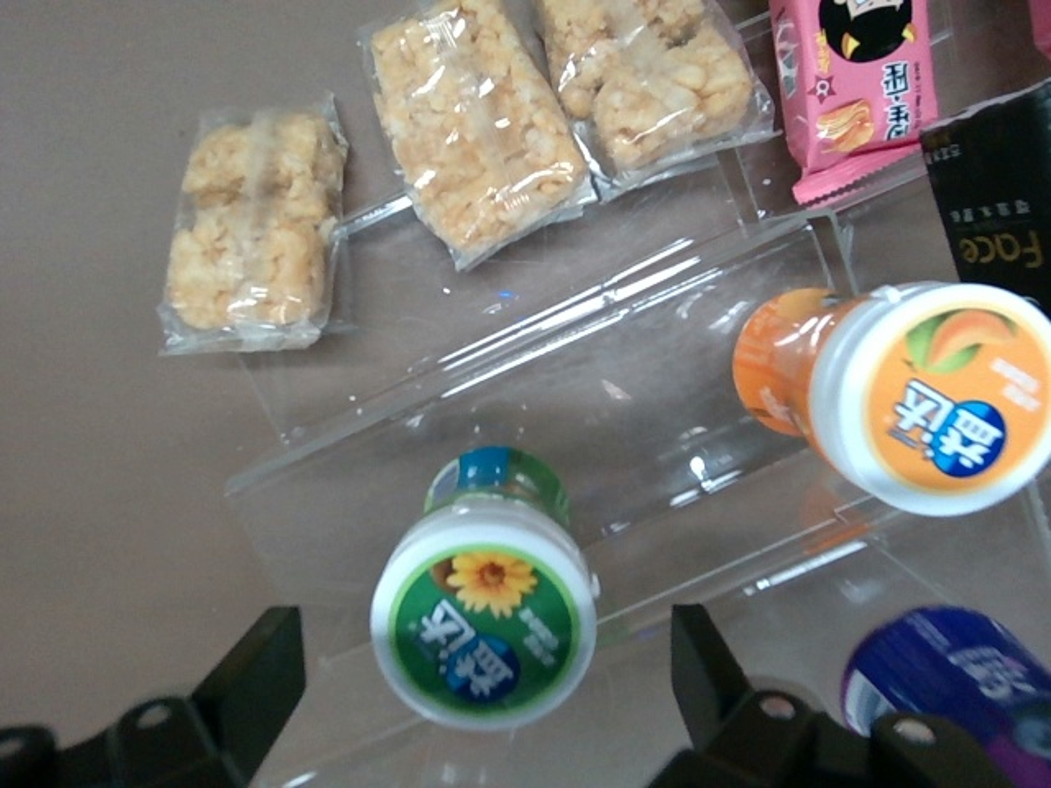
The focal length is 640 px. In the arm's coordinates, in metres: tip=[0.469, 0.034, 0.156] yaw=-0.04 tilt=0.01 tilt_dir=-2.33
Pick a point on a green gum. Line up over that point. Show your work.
Green gum: at (483, 609)
Spot straight below the gripper: (493, 612)
Offset right in the picture ≈ -0.002 m
Offset up in the picture ≈ 0.003 m
Picture right, in the arm's axes = (cos(yaw), sin(yaw)) = (cos(-0.04), sin(-0.04)) = (0.999, -0.040)
Picture up, in the arm's axes = (-sin(yaw), cos(yaw)) = (0.040, 0.999)
Move = offset right × picture right + offset up × picture up = -0.002 × (0.999, -0.040) + 0.003 × (0.040, 0.999) = (-0.002, 0.003) m
New position = tip + move = (0.469, 0.034) + (-0.002, 0.003) = (0.467, 0.037) m
Length of the move = √((-0.002)² + 0.003²) = 0.004 m
Already lined up (within 0.02 m)? 0.004 < 0.02, so yes
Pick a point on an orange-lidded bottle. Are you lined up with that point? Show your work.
Orange-lidded bottle: at (897, 394)
Spot straight below the gripper: (493, 612)
Offset right in the picture ≈ 0.093 m
Offset up in the picture ≈ 0.053 m
Picture right, in the arm's axes = (cos(yaw), sin(yaw)) = (cos(-0.04), sin(-0.04)) = (0.999, -0.040)
Picture up, in the arm's axes = (-sin(yaw), cos(yaw)) = (0.040, 0.999)
Move = offset right × picture right + offset up × picture up = 0.093 × (0.999, -0.040) + 0.053 × (0.040, 0.999) = (0.095, 0.049) m
New position = tip + move = (0.469, 0.034) + (0.095, 0.049) = (0.564, 0.083) m
Length of the move = √(0.095² + 0.049²) = 0.107 m
Lined up (within 0.02 m)? 0.107 ≥ 0.02, so no
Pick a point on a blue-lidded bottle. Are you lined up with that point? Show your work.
Blue-lidded bottle: at (951, 678)
Spot straight below the gripper: (493, 612)
Offset right in the picture ≈ 0.107 m
Offset up in the picture ≈ -0.014 m
Picture right, in the arm's axes = (cos(yaw), sin(yaw)) = (cos(-0.04), sin(-0.04)) = (0.999, -0.040)
Picture up, in the arm's axes = (-sin(yaw), cos(yaw)) = (0.040, 0.999)
Move = offset right × picture right + offset up × picture up = 0.107 × (0.999, -0.040) + (-0.014) × (0.040, 0.999) = (0.106, -0.018) m
New position = tip + move = (0.469, 0.034) + (0.106, -0.018) = (0.575, 0.016) m
Length of the move = √(0.106² + (-0.018)²) = 0.108 m
Lined up (within 0.02 m)? 0.108 ≥ 0.02, so no
